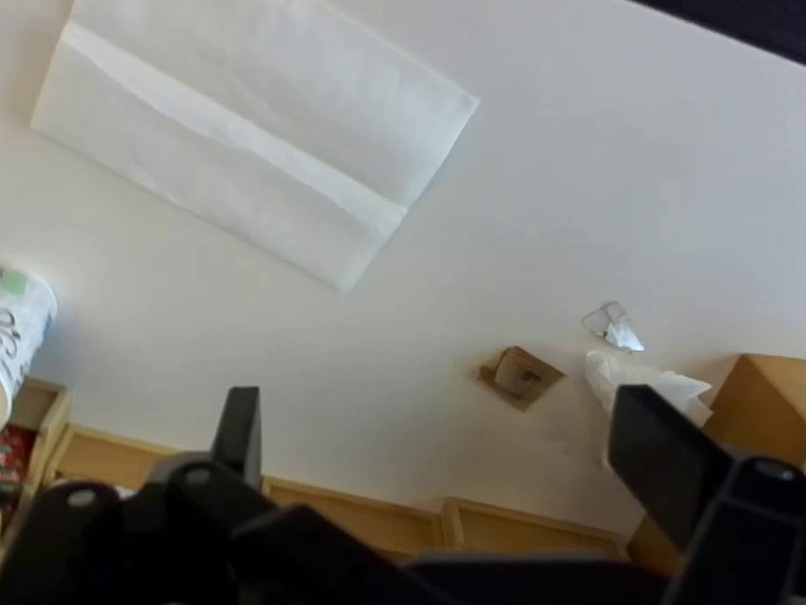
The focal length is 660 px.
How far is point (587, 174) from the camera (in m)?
0.41
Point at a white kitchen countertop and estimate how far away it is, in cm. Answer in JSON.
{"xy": [222, 349], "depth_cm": 49.7}
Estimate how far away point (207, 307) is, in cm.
47.8
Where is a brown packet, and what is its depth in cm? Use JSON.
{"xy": [521, 377], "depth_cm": 49.1}
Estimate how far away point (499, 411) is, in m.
0.52
